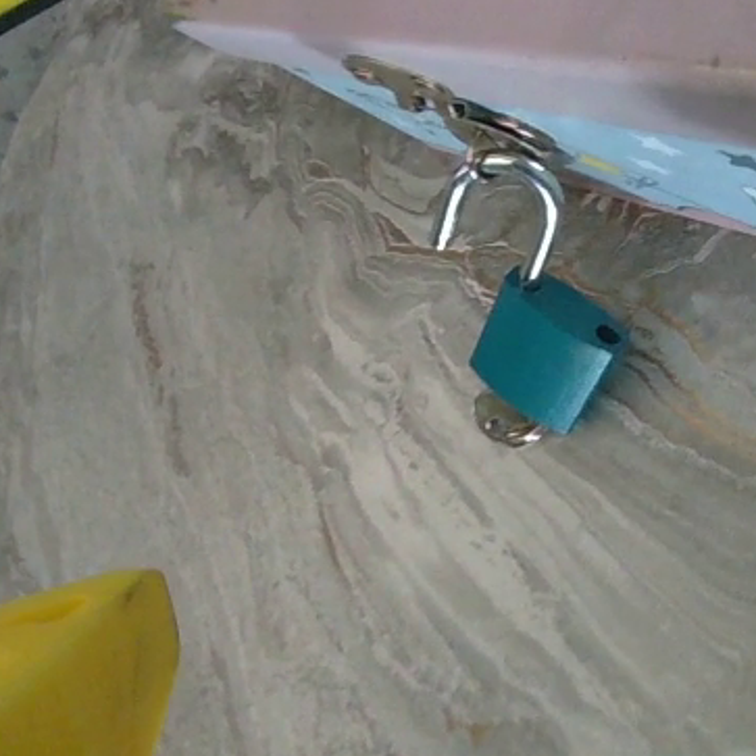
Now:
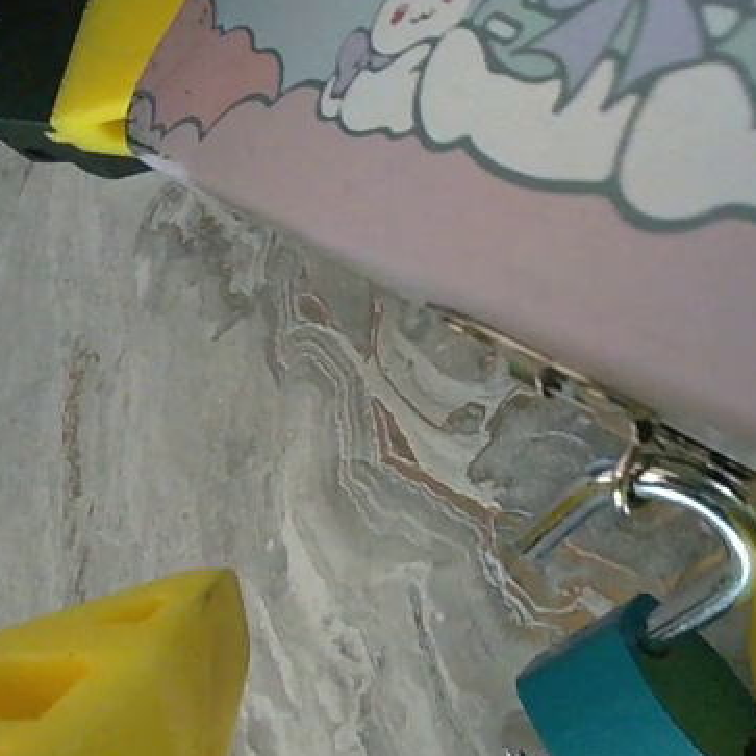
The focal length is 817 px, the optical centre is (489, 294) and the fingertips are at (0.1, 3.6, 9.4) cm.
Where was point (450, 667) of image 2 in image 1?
[452, 358]
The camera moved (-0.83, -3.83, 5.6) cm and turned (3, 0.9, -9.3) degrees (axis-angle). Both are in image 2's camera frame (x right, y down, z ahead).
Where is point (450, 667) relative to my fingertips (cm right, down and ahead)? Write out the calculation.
In image 1: (452, 358)
Lens distortion: small
Corrected for the turn = (452, 358) rotated by (-3, -0.9, 9.3) degrees = (426, 393)
Shift in y = 393 − 667 = -274 px
Pixels from centre = 393 − 294 = 99 px
Depth = (focal length × move down − pixels from centre × move ahead) / shift = (817 × (-3.83) − 99 × 5.6) / (-274) = (-3129.11 − 554.4) / (-274) = -3683.51 / (-274) = 13.4 cm
Right of the camera = (x − centre x) × depth / focal length = (450 − 489) × 13.4 / 817 = -0.6 cm
Down from the camera = (y − centre y) × depth / focal length = (667 − 294) × 13.4 / 817 = 6.1 cm
Offset = (right, down, depth) − fingertips = (-0.6, 6.1, 13.4) − (0.1, 3.6, 9.4) = (-0.7, 2.5, 4.0) cm
If I closed now, would that point be between the fingertips? no
